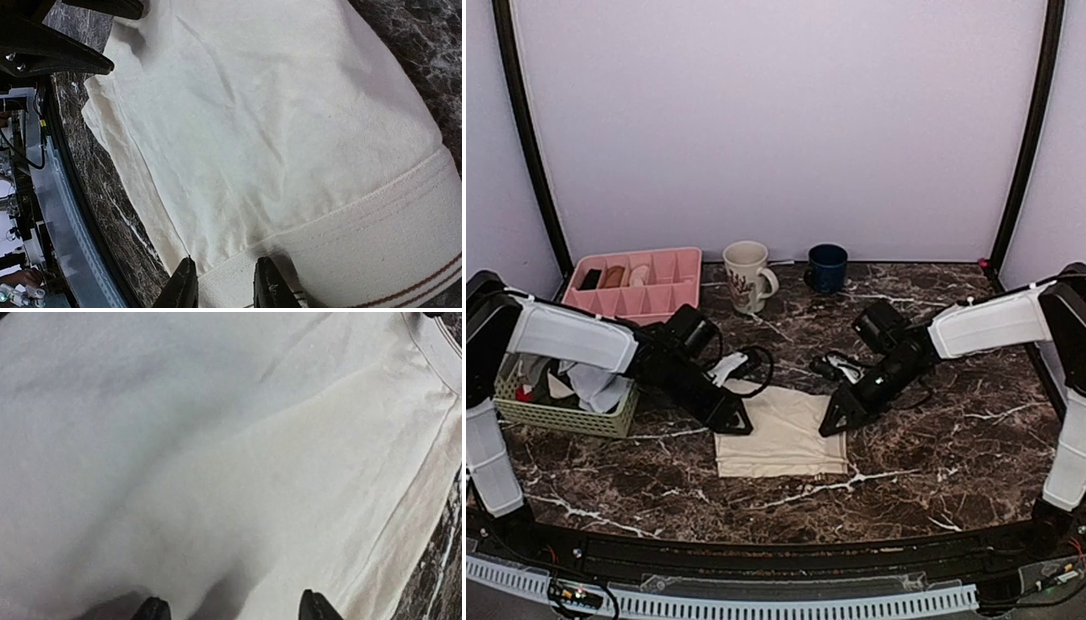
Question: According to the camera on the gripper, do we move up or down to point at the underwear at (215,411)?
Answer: up

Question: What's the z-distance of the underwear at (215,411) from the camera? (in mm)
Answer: 98

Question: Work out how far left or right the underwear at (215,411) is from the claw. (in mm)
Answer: left by 6

